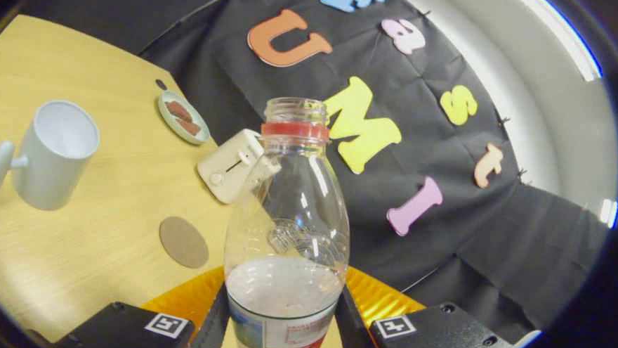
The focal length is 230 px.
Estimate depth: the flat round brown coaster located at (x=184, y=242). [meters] 0.303 m.
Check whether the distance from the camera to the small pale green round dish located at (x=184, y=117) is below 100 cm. Yes.
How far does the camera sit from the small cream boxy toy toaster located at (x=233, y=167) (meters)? 0.467 m.
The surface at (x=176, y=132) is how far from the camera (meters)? 0.519 m.
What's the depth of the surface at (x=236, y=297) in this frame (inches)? 3.6 in.
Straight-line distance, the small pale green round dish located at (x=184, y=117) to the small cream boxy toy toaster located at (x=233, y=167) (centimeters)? 31.4 cm.
